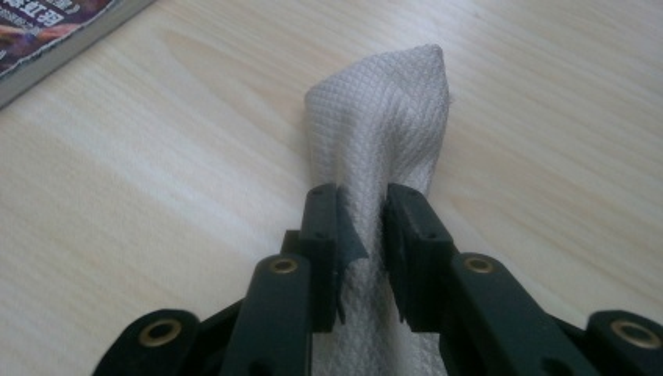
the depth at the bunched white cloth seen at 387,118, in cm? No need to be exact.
11 centimeters

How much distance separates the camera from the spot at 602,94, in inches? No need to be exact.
7 inches

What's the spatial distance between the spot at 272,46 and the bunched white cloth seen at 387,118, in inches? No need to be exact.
3 inches

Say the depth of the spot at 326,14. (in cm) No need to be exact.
18 centimeters

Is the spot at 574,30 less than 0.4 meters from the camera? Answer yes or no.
yes

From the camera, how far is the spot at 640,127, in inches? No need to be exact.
7 inches

